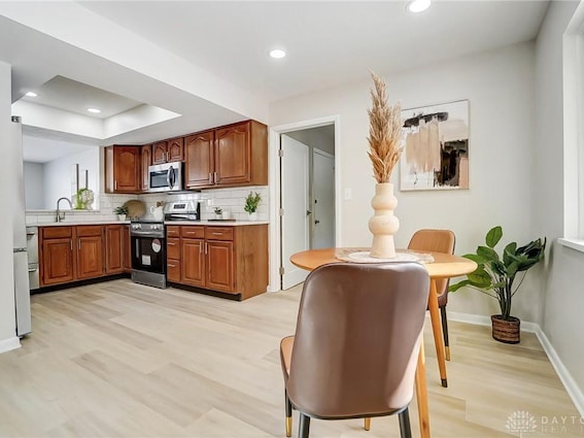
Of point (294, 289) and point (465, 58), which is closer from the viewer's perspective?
point (465, 58)

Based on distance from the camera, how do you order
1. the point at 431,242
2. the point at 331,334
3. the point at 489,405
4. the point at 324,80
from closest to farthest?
the point at 331,334
the point at 489,405
the point at 431,242
the point at 324,80

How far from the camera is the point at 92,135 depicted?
425 centimetres

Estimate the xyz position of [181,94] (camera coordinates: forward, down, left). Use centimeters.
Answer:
(271, -117, 104)

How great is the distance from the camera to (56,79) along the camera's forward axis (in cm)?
308

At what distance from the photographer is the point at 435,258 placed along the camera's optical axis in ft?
4.94

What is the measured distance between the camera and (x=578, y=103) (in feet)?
5.62

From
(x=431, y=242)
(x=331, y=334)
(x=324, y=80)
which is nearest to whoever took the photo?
(x=331, y=334)

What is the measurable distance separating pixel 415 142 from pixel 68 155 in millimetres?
6489

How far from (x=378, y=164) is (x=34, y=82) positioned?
2.99 metres

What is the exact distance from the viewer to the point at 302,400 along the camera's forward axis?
2.76 feet

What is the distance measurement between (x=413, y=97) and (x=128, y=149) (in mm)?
4315

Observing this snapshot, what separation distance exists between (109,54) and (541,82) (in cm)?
318

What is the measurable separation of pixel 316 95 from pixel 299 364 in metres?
3.10

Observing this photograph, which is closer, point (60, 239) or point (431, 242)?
point (431, 242)

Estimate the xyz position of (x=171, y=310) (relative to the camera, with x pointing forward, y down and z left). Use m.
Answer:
(2.99, 0.95, 1.25)

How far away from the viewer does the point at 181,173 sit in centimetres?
418

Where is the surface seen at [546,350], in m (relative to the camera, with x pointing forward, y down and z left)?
(2.01, 0.91, -1.75)

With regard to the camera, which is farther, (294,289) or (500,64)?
(294,289)

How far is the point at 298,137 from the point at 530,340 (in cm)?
329

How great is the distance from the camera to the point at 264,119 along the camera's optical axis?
3648 mm

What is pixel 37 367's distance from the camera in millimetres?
1879

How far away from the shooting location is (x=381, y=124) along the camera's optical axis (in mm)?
1237
